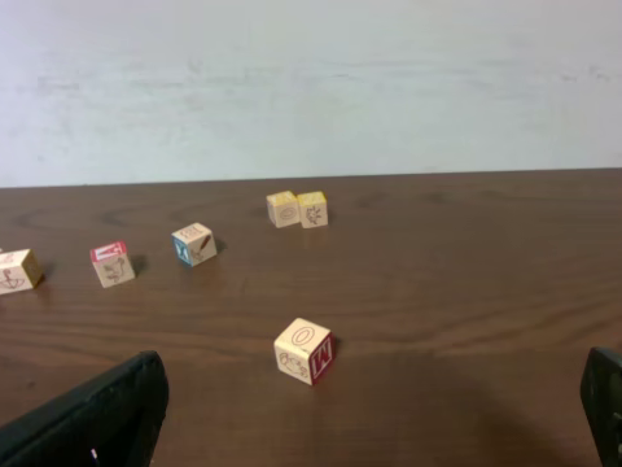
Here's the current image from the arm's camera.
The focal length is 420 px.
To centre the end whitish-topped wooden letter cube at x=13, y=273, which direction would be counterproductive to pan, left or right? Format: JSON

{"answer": "right"}

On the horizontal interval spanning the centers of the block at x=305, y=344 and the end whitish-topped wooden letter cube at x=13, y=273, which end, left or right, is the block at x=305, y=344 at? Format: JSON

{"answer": "right"}

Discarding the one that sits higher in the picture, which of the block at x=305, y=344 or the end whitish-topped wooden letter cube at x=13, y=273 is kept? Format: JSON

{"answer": "the block"}

